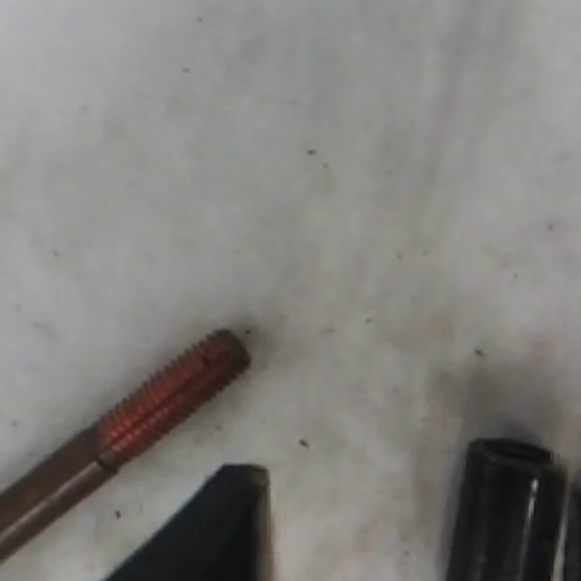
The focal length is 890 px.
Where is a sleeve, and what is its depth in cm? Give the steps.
Location: (504, 553)
Edges: (449, 545), (552, 564)
Size in pixels = √((552 − 449)² + (564 − 545)²) = 105 px
Real size ≈ 1.8 cm
Depth = focal length × real size / size in pixels = 890 × 1.8 / 105 = 15.3 cm
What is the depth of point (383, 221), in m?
0.16
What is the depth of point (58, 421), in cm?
16.3
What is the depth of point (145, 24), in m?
0.16
